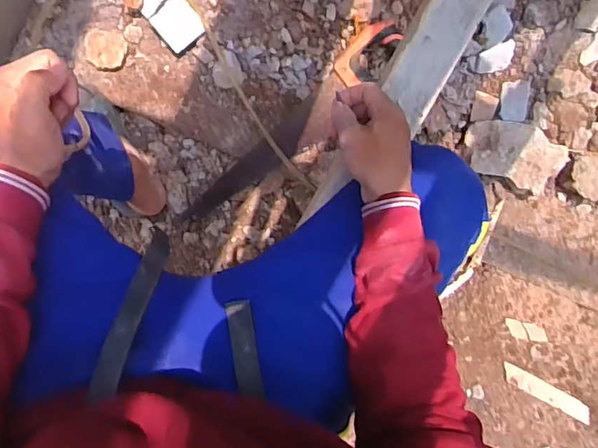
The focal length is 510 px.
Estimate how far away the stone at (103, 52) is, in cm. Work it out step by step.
Edge pixels: (83, 50), (128, 50)
Actual span ≈ 7.7 cm
Span in pixels = 128 - 83 = 45 px
Depth = focal length * actual span / span in pixels = 510 * 7.7 / 45 = 87.3 cm
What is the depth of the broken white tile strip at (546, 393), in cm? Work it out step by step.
Edge pixels: (504, 370), (590, 416)
Actual span ≈ 18.4 cm
Span in pixels = sqrt((590 - 504)^2 + (416 - 370)^2) = 98 px
Depth = focal length * actual span / span in pixels = 510 * 18.4 / 98 = 95.8 cm
